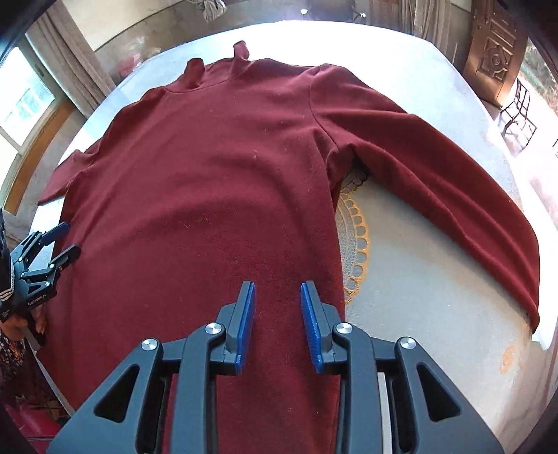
| range to pixel column 232, row 383 (cm) | 12 |
| range to pixel column 282, row 146 (cm) | 17 |
| range to pixel column 347, row 177 (cm) | 17 |
| range to pixel column 394, row 284 (cm) | 14 |
| range to pixel column 404, row 133 (cm) | 15 |
| range to pixel column 110, row 107 (cm) | 40 |
| pixel column 282, row 146 → pixel column 404, row 133 length (cm) | 11 |
| distance from pixel column 232, row 383 to pixel column 193, row 220 (cm) | 13 |
